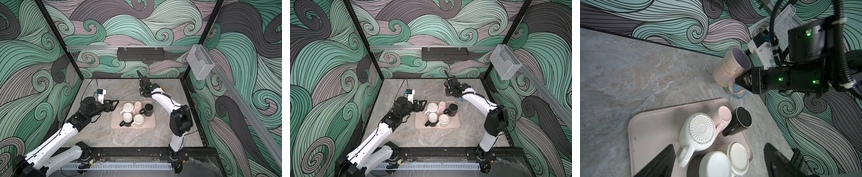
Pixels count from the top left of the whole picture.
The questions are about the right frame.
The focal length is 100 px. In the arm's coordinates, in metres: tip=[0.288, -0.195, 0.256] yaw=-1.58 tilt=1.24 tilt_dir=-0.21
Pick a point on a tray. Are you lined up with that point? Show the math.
Tray: at (651, 128)
Going straight down, the gripper lands at: (669, 171)
Error right in the picture ≈ -0.075 m
Error up in the picture ≈ 0.088 m
Picture right, in the arm's axes = (cos(yaw), sin(yaw)) = (cos(-1.58), sin(-1.58)) = (-0.009, -1.000)
Picture up, in the arm's axes = (-sin(yaw), cos(yaw)) = (1.000, -0.009)
Move = error right × picture right + error up × picture up = -0.075 × (-0.009, -1.000) + 0.088 × (1.000, -0.009) = (0.089, 0.074) m
Target = tip + move = (0.288, -0.195) + (0.089, 0.074) = (0.377, -0.121) m
Length of the move = √(0.089² + 0.074²) = 0.116 m
Lined up (within 0.02 m)? 0.116 ≥ 0.02, so no
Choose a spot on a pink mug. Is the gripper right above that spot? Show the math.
Pink mug: at (728, 69)
Going straight down, the gripper lands at: (669, 171)
Error right in the picture ≈ 0.078 m
Error up in the picture ≈ 0.237 m
Picture right, in the arm's axes = (cos(yaw), sin(yaw)) = (cos(-1.58), sin(-1.58)) = (-0.009, -1.000)
Picture up, in the arm's axes = (-sin(yaw), cos(yaw)) = (1.000, -0.009)
Move = error right × picture right + error up × picture up = 0.078 × (-0.009, -1.000) + 0.237 × (1.000, -0.009) = (0.236, -0.080) m
Target = tip + move = (0.288, -0.195) + (0.236, -0.080) = (0.524, -0.275) m
Length of the move = √(0.236² + (-0.080)²) = 0.249 m
Lined up (within 0.02 m)? 0.249 ≥ 0.02, so no
